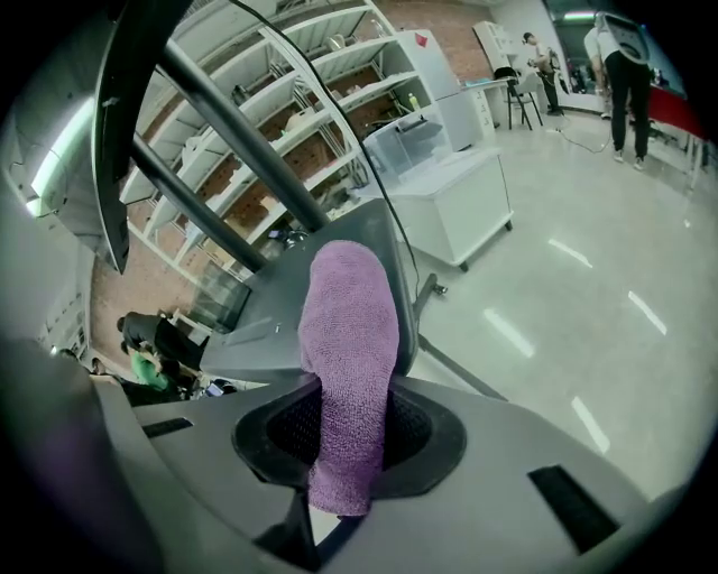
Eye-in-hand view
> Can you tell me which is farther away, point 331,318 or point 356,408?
point 331,318
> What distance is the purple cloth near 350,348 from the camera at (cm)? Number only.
8.3
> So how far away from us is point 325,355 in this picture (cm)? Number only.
8.4
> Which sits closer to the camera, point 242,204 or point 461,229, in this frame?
point 461,229
